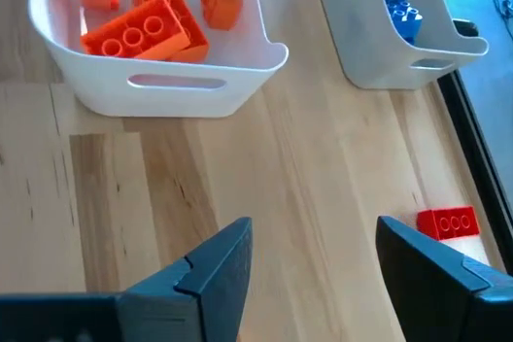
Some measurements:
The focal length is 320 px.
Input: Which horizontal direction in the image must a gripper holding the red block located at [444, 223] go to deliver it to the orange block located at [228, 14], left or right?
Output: Left.
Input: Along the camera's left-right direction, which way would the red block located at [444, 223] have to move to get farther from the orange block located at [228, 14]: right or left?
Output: Right.
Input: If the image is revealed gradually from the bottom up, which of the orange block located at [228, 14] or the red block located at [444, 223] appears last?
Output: The orange block.
